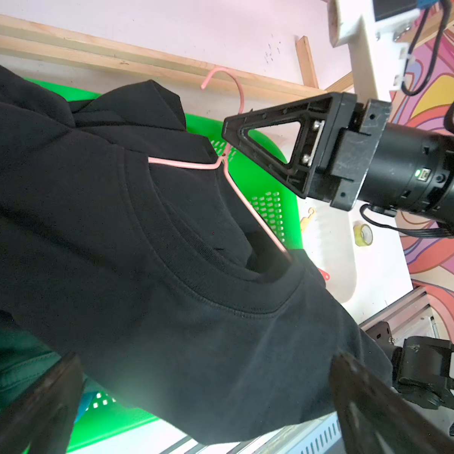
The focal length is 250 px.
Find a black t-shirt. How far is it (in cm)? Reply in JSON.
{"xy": [6, 199], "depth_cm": 14.9}
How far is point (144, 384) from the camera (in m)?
0.153
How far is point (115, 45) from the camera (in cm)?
30.7
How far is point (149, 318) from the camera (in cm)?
15.7
